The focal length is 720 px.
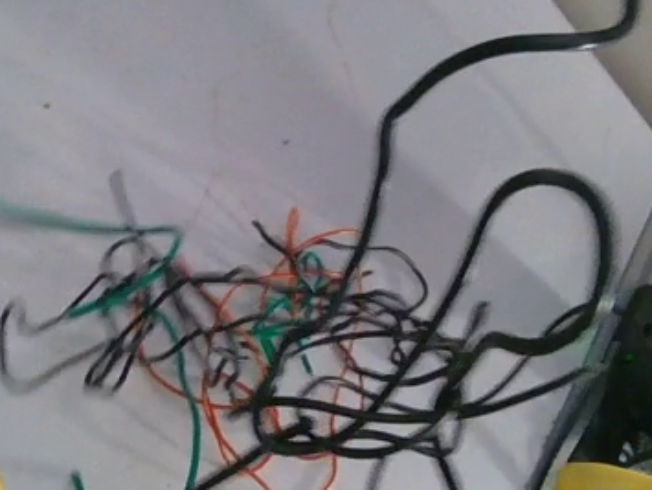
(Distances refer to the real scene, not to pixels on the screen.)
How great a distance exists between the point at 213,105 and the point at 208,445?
16.8cm

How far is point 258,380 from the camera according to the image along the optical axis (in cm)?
31.4

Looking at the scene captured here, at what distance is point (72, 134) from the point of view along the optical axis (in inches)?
12.04

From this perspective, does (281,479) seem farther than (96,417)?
Yes

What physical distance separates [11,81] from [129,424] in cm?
15.3

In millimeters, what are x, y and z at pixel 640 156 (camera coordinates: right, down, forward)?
(268, -76, 639)

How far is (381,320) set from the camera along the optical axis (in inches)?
14.75

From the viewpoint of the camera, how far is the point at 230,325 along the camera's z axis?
31.6 centimetres

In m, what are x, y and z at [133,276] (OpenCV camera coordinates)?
(-0.081, 0.013, 0.297)

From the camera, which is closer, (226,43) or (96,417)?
(96,417)

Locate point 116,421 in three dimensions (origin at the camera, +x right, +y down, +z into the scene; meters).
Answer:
(-0.080, 0.067, 0.269)

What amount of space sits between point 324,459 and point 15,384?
0.137 meters

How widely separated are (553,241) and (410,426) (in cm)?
20.6

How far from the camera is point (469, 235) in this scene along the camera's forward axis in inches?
17.66

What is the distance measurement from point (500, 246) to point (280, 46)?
0.605ft

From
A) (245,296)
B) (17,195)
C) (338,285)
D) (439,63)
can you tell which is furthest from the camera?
(439,63)

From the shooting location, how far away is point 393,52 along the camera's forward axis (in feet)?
1.567

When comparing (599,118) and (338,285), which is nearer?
(338,285)

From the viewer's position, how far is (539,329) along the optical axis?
454 mm

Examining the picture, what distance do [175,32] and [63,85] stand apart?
77mm

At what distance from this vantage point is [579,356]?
0.468 meters

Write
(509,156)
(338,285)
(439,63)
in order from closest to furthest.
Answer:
(338,285), (439,63), (509,156)

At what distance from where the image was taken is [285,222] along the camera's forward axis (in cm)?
36.1
